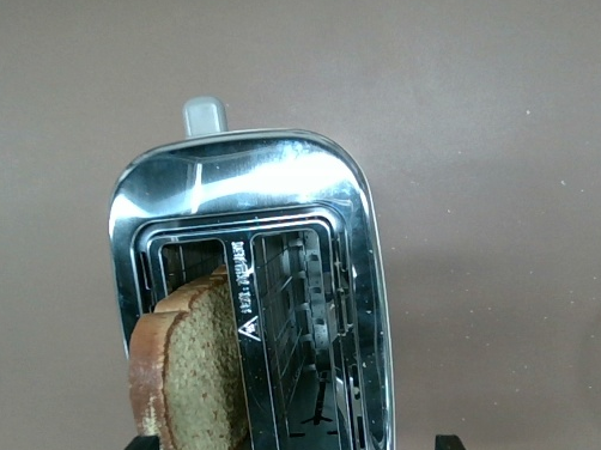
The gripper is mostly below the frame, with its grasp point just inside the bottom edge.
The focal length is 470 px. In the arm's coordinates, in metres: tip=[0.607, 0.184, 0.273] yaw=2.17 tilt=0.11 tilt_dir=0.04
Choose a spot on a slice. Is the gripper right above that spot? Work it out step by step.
Slice: at (200, 378)
Spot straight below the gripper: (321, 346)
Gap right in the picture ≈ -0.065 m
Gap up in the picture ≈ -0.012 m
Picture right, in the arm's axes = (cos(yaw), sin(yaw)) = (cos(2.17), sin(2.17)) = (-0.564, 0.826)
Picture up, in the arm's axes = (-sin(yaw), cos(yaw)) = (-0.826, -0.564)
Move = gap right * picture right + gap up * picture up = -0.065 * (-0.564, 0.826) + (-0.012) * (-0.826, -0.564) = (0.047, -0.047) m
Goal = tip + move = (0.607, 0.184) + (0.047, -0.047) = (0.654, 0.137) m
Distance to move = sqrt(0.047^2 + (-0.047)^2) = 0.066 m
Lined up (within 0.02 m)? 0.066 >= 0.02, so no
